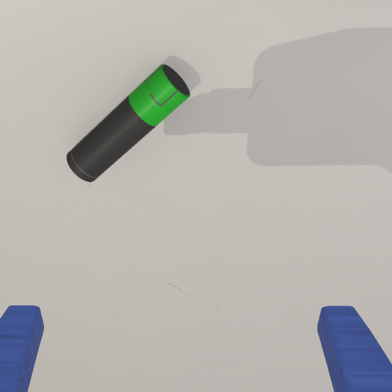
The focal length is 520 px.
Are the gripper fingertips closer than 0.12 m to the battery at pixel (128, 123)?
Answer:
Yes.
